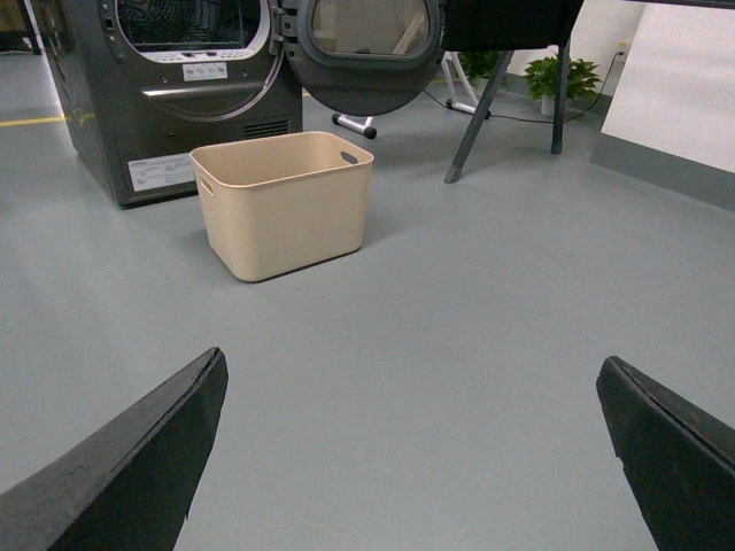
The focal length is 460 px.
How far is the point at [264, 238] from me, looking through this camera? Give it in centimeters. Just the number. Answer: 98.4
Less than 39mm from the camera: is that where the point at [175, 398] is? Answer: nope
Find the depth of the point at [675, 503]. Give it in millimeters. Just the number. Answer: 78
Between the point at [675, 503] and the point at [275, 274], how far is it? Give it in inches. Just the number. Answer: 39.9
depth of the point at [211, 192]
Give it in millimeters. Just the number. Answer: 970
